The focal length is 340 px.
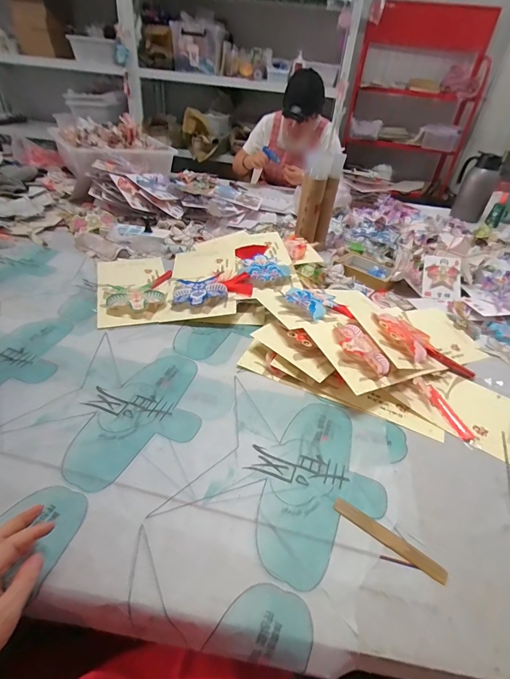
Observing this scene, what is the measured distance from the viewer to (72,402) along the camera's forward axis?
1.872ft

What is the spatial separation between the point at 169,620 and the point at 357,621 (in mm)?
202

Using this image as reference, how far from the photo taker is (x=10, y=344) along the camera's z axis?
68.3cm

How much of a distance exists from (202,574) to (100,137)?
1.688 metres

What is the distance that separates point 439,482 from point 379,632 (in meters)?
0.228

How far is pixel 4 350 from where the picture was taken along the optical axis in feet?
2.231

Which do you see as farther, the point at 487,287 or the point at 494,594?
the point at 487,287

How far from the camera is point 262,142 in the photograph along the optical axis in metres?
1.875

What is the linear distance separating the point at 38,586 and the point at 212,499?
0.206m

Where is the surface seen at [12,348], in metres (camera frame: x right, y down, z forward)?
(-0.476, 0.017, 0.677)

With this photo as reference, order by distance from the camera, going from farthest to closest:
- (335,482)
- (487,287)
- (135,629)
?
(487,287) → (335,482) → (135,629)

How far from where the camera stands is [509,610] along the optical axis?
0.391m

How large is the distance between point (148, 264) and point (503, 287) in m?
1.056

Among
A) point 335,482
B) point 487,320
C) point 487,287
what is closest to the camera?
point 335,482

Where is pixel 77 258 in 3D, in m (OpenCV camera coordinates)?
(-0.507, -0.231, 0.985)

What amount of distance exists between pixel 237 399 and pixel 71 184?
1513mm

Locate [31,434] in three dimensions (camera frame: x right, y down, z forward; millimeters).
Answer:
(-343, 145, 528)

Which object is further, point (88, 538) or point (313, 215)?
point (313, 215)

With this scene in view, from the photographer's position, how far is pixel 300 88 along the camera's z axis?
61.68 inches

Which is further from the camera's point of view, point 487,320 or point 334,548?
point 487,320

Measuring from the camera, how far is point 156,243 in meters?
1.085

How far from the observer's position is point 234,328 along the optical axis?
31.04 inches

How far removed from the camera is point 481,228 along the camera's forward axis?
1357 mm
